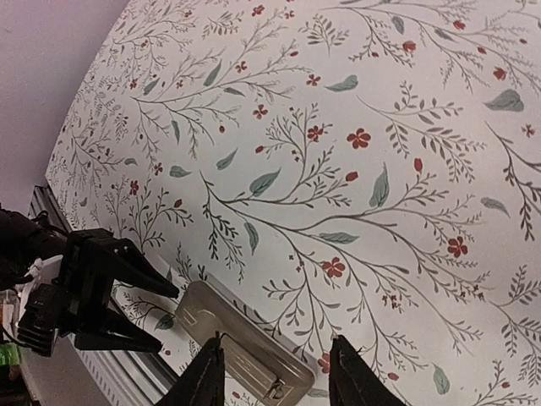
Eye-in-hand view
Q1. Depth reading at the surface at (465, 292)?
A1. About 0.154 meters from the camera.

Q2. How much distance separates the camera from the surface at (489, 194)?
A2. 0.156 meters or so.

Q3. The surface at (235, 253) — depth?
A3. That's 0.238 meters.

